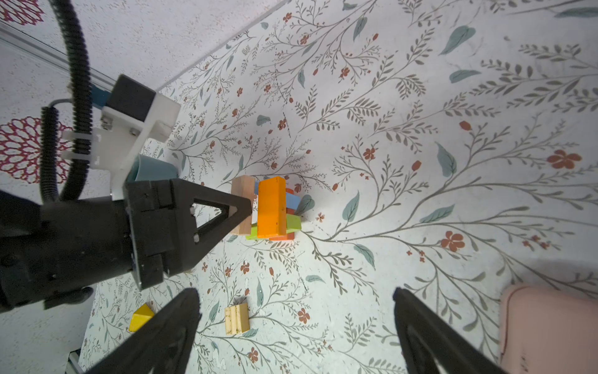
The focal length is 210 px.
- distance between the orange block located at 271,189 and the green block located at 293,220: 4.1 cm
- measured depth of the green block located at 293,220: 23.0 cm
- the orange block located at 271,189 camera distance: 22.1 cm
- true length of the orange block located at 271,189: 5.8 cm
